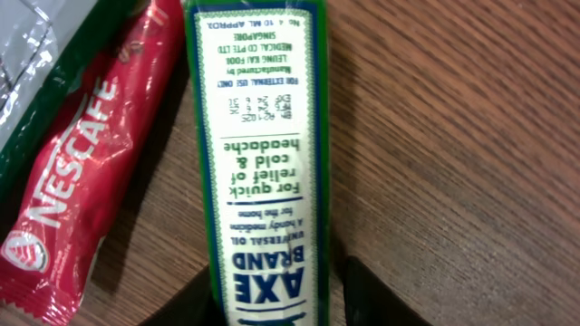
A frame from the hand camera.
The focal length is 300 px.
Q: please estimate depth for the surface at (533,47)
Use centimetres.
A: approx. 8.5 cm
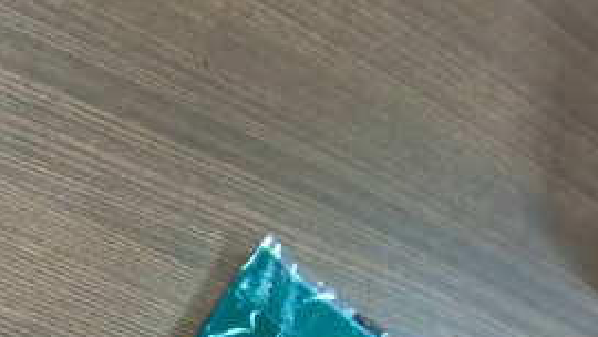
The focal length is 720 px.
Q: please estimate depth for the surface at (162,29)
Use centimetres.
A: approx. 27.3 cm
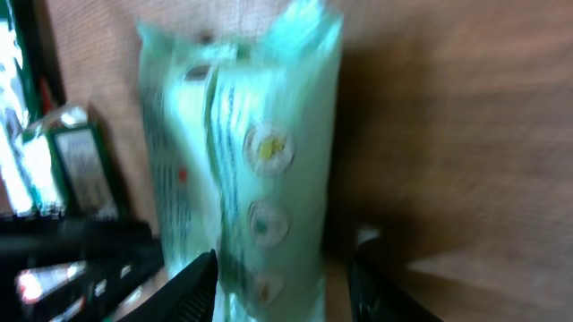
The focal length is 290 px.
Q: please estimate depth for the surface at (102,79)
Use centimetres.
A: approx. 15.6 cm
